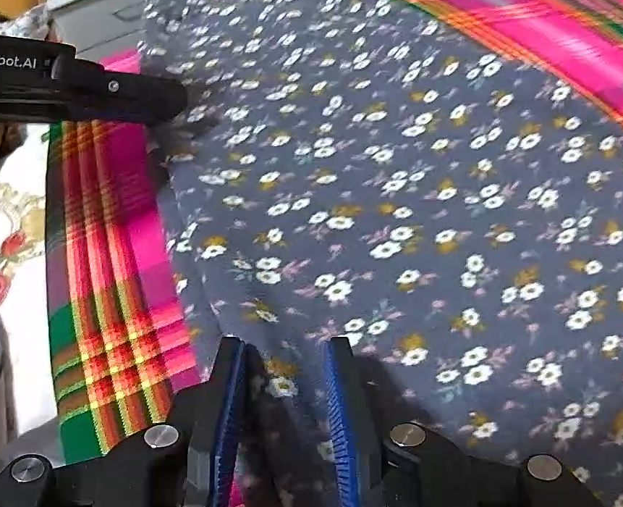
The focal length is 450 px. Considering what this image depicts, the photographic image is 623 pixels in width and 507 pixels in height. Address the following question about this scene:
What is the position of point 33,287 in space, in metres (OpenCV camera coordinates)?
(-0.389, 0.052, 0.540)

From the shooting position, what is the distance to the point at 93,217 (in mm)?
194

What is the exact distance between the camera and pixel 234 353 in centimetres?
11.0

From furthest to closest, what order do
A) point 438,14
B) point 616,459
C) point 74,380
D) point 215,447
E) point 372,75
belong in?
point 438,14 → point 372,75 → point 74,380 → point 616,459 → point 215,447

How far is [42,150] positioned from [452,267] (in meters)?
0.854

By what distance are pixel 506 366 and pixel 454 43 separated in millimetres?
173

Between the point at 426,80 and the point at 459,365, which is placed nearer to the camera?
the point at 459,365

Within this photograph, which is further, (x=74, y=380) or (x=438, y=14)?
(x=438, y=14)

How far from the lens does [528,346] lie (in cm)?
13.5

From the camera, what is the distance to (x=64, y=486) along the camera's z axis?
0.217 feet

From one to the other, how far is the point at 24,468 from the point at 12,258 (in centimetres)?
65.4

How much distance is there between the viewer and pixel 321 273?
0.159 meters

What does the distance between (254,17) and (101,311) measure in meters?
0.228

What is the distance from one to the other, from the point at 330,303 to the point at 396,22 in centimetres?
20.8

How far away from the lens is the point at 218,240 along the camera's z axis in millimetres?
165

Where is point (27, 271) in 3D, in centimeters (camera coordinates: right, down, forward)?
(-41.4, 3.1, 55.7)

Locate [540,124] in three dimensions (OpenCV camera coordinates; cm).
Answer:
(10.8, -5.9, 18.4)

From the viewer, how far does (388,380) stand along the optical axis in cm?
13.3

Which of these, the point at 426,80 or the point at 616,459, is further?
the point at 426,80

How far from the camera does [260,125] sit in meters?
0.214

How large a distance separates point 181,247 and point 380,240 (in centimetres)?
7.6

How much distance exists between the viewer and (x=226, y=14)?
0.946 ft

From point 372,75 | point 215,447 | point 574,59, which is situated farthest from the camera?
point 574,59
